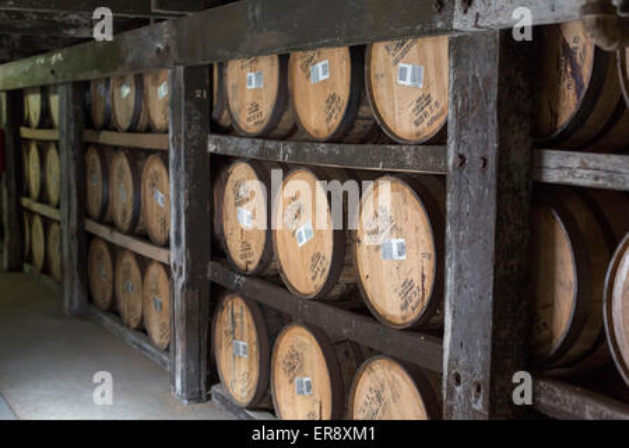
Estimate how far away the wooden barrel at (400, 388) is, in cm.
291.8
